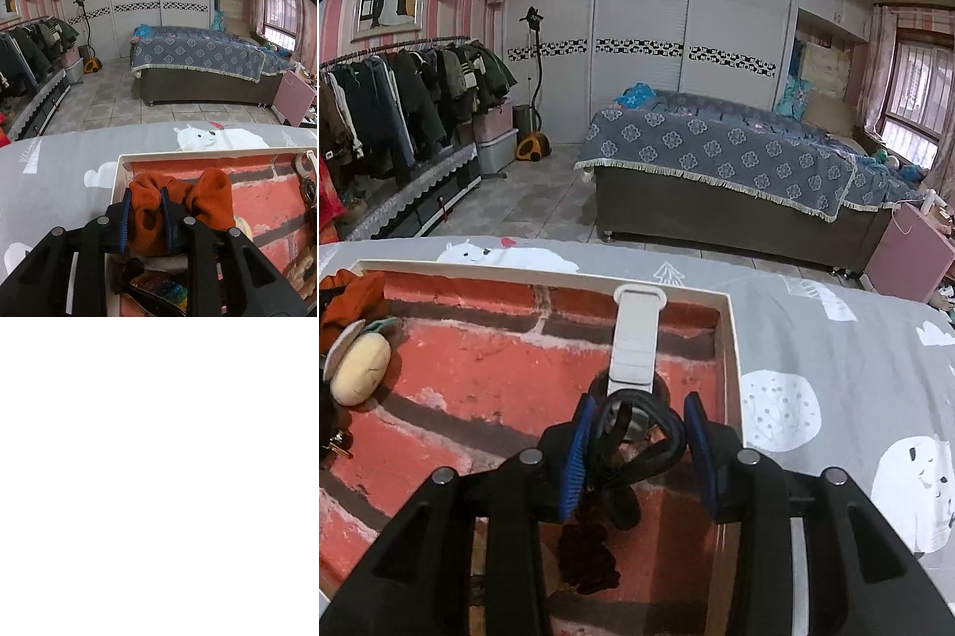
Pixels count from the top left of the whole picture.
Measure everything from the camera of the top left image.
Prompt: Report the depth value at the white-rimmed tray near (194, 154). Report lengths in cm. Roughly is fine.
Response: Its depth is about 16cm.

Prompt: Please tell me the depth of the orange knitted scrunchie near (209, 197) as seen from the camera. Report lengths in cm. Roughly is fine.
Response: Estimated at 10cm.

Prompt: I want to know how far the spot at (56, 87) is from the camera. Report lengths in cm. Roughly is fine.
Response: The depth is 151cm.

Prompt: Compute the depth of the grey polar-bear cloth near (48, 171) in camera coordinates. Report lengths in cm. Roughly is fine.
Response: I'd estimate 17cm.

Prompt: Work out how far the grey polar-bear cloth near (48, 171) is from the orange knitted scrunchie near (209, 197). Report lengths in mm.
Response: ~208mm

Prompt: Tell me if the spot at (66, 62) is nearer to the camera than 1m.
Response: no

